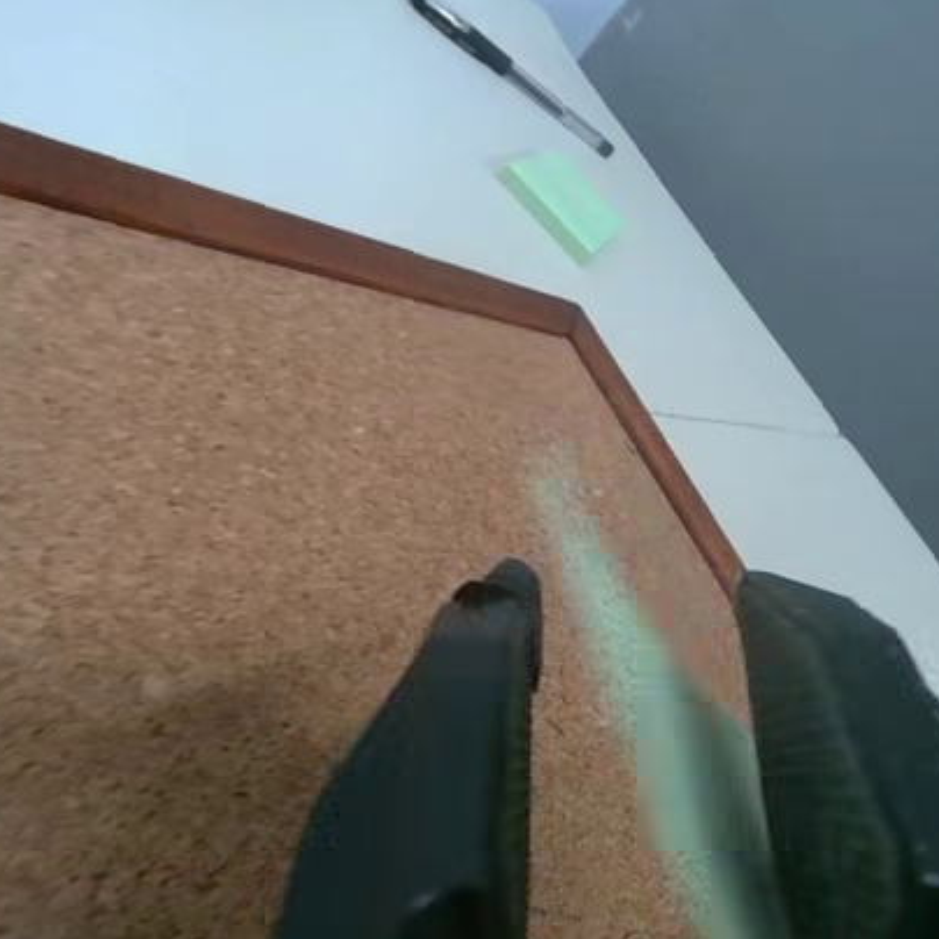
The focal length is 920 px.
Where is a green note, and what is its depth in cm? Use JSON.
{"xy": [545, 180], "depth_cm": 41.1}
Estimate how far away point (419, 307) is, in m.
0.239
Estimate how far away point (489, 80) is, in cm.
46.7
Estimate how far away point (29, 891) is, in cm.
9.6
